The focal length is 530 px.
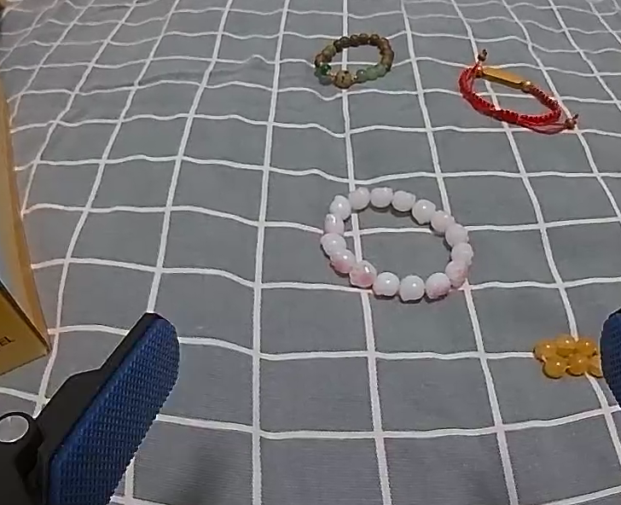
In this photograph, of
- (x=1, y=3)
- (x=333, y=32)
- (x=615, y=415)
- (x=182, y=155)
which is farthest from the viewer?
(x=1, y=3)

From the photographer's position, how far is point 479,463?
18.6cm

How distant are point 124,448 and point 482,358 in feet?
0.54

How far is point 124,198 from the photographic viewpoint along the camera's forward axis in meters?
0.27

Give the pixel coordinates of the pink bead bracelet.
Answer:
[395, 241]

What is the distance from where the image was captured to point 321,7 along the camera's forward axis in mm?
398

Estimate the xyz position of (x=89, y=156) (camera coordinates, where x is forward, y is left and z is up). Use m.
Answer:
(0.291, 0.133, 0.053)

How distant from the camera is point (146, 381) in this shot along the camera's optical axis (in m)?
0.10

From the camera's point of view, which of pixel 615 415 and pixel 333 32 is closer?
pixel 615 415

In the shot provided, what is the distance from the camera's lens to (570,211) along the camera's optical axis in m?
0.26

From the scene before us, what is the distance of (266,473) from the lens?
186 mm

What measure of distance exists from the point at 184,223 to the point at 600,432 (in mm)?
215

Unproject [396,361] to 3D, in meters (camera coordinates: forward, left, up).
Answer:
(0.217, -0.035, -0.046)

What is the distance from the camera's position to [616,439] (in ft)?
0.60

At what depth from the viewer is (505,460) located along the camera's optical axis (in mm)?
185

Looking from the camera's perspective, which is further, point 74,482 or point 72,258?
point 72,258

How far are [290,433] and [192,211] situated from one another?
124 millimetres

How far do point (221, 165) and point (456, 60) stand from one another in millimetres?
185
